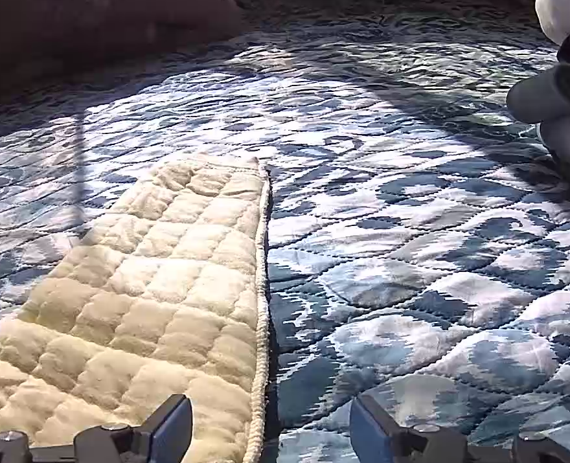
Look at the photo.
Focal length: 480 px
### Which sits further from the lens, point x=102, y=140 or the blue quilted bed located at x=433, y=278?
point x=102, y=140

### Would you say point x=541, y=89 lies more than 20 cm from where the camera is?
yes

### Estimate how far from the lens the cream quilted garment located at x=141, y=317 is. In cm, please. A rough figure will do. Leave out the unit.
25

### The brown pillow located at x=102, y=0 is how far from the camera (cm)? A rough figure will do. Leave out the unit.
88

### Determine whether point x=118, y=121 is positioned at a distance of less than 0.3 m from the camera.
no

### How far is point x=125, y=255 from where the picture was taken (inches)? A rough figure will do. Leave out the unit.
12

